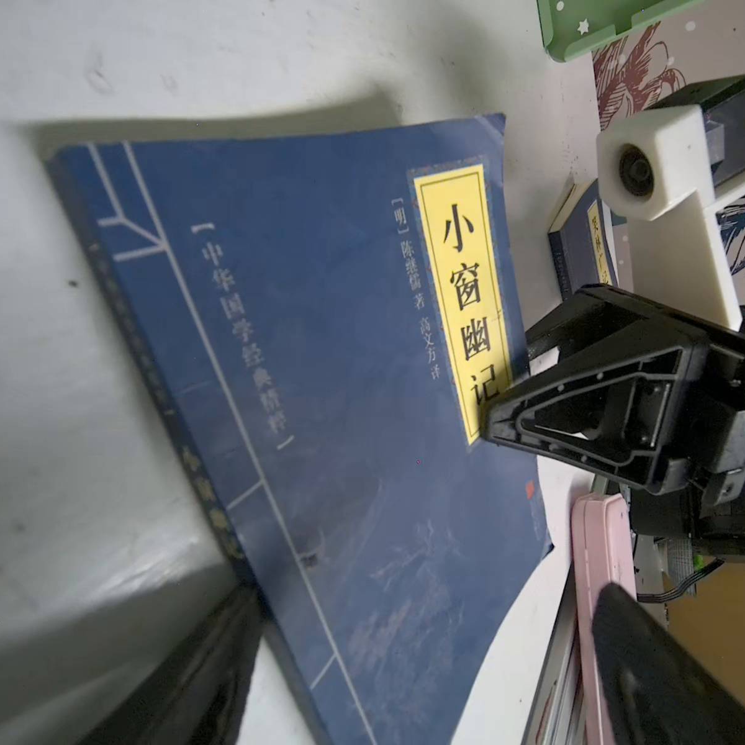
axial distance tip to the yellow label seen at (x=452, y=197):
4 in
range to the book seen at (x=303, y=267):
4 in
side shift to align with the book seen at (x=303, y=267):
Left 1 in
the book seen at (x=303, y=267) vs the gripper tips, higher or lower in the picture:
Higher
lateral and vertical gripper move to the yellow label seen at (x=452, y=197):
Right 0 in and up 3 in
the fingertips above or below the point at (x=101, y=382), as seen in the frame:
Below
